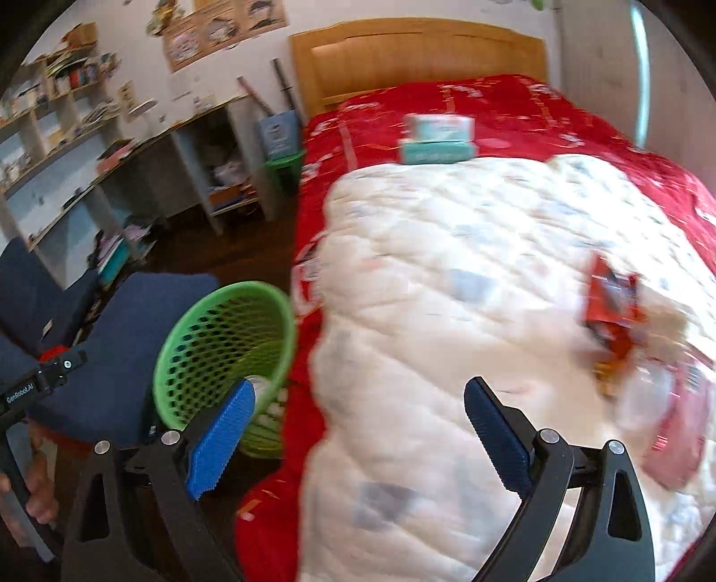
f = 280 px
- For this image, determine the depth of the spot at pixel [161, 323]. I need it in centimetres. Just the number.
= 43.7
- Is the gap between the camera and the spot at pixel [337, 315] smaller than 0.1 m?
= No.
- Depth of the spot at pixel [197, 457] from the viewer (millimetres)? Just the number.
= 60
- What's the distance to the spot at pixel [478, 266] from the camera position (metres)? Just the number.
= 0.255
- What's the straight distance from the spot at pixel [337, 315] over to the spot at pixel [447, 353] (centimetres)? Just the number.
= 11.4
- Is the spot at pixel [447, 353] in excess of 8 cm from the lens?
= Yes.
